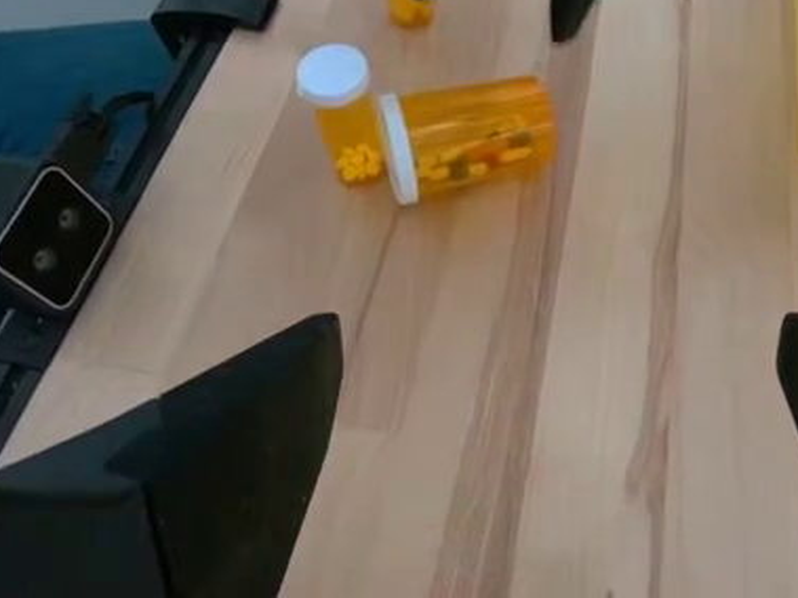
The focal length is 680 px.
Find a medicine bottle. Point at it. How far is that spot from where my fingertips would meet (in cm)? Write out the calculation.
Where the fingertips would meet: pixel (559, 338), depth ≈ 10.9 cm
Medicine bottle: pixel (333, 68), depth ≈ 25.2 cm
Ahead = object depth - fingertip depth = 25.2 - 10.9 = 14.3 cm
Right of the fingertips ≈ -7.0 cm
Down from the fingertips ≈ -7.5 cm
Distance = sqrt(ahead^2 + right^2 + down^2) = sqrt(14.3^2 + (-7.0)^2 + (-7.5)^2) = 17.6 cm
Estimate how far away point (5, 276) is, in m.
0.23
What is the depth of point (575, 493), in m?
0.23
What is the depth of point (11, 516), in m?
0.04
